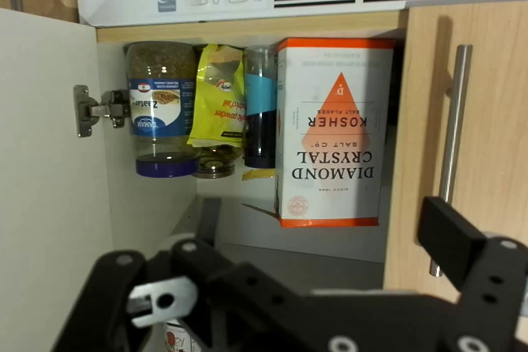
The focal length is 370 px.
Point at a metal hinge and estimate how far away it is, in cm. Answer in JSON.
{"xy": [114, 109], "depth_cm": 48.7}
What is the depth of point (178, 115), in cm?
48.8
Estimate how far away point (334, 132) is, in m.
0.440
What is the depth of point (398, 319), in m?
0.088
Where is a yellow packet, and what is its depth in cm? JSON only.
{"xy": [220, 96], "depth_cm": 50.7}
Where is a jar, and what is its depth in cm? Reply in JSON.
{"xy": [160, 61], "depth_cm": 46.7}
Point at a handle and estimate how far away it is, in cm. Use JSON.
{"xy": [464, 49], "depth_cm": 29.8}
